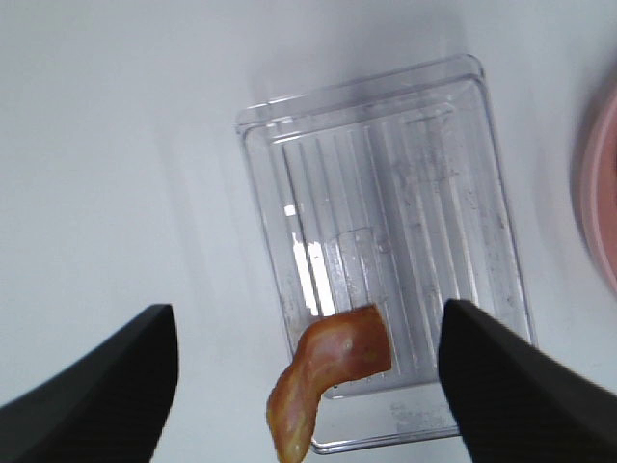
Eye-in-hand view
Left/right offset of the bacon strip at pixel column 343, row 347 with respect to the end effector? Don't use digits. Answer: right one inch
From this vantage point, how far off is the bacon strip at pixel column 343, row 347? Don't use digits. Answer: twelve inches
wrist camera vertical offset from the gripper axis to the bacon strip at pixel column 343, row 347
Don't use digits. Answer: down five inches
